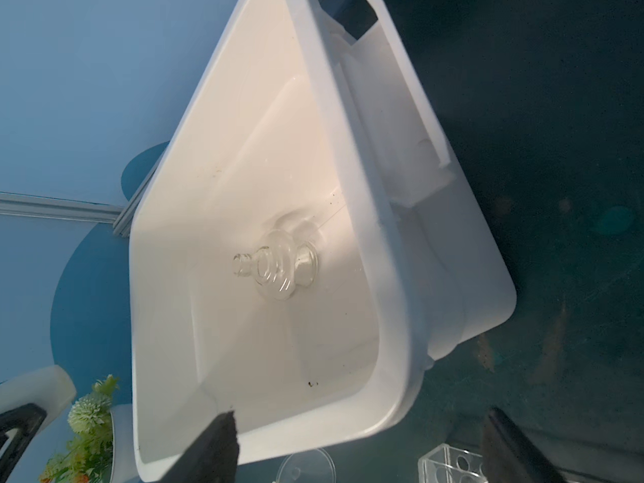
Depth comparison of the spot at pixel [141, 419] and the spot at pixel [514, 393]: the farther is the spot at pixel [141, 419].
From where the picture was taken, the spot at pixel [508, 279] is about 9.1 inches away.
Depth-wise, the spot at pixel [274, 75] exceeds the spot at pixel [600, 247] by 2.5 inches.
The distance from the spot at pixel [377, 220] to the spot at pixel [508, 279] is 6.5 inches.
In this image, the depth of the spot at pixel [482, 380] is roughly 9.9 inches.
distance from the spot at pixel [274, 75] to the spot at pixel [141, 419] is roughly 11.4 inches
